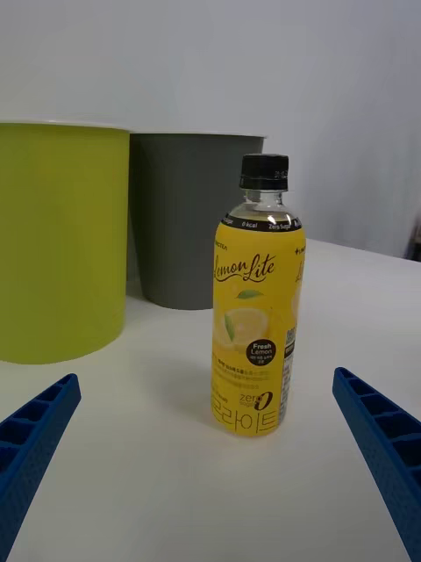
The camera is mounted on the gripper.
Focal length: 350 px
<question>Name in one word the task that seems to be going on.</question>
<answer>Grasping</answer>
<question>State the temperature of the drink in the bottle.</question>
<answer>Can't tell from the photo.</answer>
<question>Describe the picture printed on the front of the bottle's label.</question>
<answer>It shows a cut lemon with green leaves.</answer>
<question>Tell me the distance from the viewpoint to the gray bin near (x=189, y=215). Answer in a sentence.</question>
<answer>From where the picture was taken, the gray bin near (x=189, y=215) is about 429 mm away.</answer>
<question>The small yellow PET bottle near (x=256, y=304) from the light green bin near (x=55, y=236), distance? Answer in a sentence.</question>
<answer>In the real scene, the small yellow PET bottle near (x=256, y=304) and the light green bin near (x=55, y=236) are separated by 197 mm, point to point.</answer>
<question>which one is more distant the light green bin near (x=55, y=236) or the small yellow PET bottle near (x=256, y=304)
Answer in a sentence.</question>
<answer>Between the light green bin near (x=55, y=236) and the small yellow PET bottle near (x=256, y=304), the more distant from the lens is the light green bin.</answer>
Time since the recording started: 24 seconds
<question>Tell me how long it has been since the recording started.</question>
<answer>It has been 24 seconds since the recording started.</answer>
